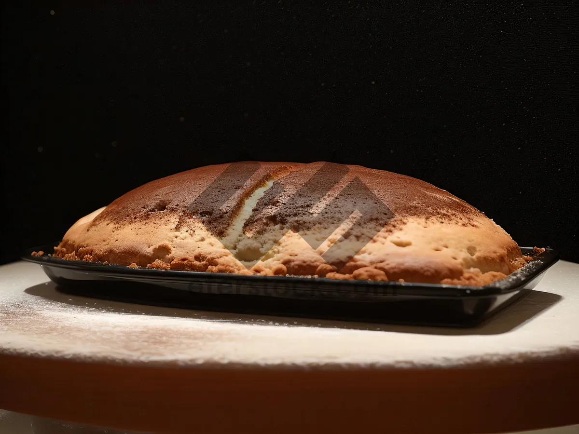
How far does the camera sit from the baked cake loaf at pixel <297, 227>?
53.8 cm.
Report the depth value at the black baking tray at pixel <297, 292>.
48.4 cm.
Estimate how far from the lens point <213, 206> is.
57.6 cm.
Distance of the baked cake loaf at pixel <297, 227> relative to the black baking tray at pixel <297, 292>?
6.5 cm.
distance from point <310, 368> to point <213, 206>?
18.6 cm.
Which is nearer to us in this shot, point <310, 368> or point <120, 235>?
Point <310, 368>.
